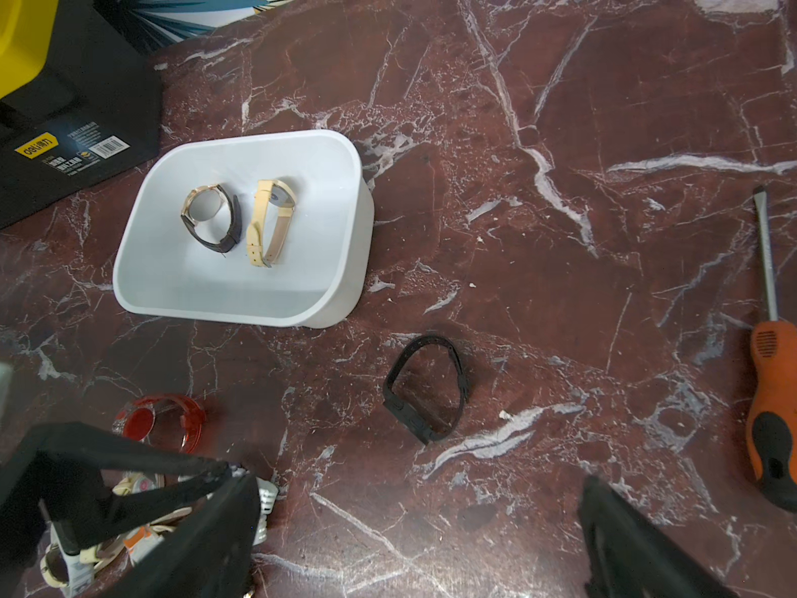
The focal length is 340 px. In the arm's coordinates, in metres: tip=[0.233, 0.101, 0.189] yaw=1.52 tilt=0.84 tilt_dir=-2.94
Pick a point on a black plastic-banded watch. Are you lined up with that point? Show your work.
Black plastic-banded watch: at (402, 410)
Where the gripper would land if lowered vertically: (476, 453)
Gap right in the picture ≈ -0.053 m
Gap up in the picture ≈ 0.028 m
Picture right, in the arm's axes = (cos(yaw), sin(yaw)) = (cos(1.52), sin(1.52)) = (0.051, 0.999)
Picture up, in the arm's axes = (-sin(yaw), cos(yaw)) = (-0.999, 0.051)
Move = gap right × picture right + gap up × picture up = -0.053 × (0.051, 0.999) + 0.028 × (-0.999, 0.051) = (-0.031, -0.052) m
Target = tip + move = (0.233, 0.101) + (-0.031, -0.052) = (0.202, 0.049) m
Length of the move = √((-0.031)² + (-0.052)²) = 0.061 m
Lined up (within 0.02 m)? 0.061 ≥ 0.02, so no
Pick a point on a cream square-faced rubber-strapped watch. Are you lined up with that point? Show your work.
Cream square-faced rubber-strapped watch: at (274, 193)
Where the gripper would land if lowered vertically: (476, 453)
Gap right in the picture ≈ -0.181 m
Gap up in the picture ≈ 0.219 m
Picture right, in the arm's axes = (cos(yaw), sin(yaw)) = (cos(1.52), sin(1.52)) = (0.051, 0.999)
Picture up, in the arm's axes = (-sin(yaw), cos(yaw)) = (-0.999, 0.051)
Move = gap right × picture right + gap up × picture up = -0.181 × (0.051, 0.999) + 0.219 × (-0.999, 0.051) = (-0.228, -0.170) m
Target = tip + move = (0.233, 0.101) + (-0.228, -0.170) = (0.005, -0.069) m
Length of the move = √((-0.228)² + (-0.170)²) = 0.284 m
Lined up (within 0.02 m)? 0.284 ≥ 0.02, so no
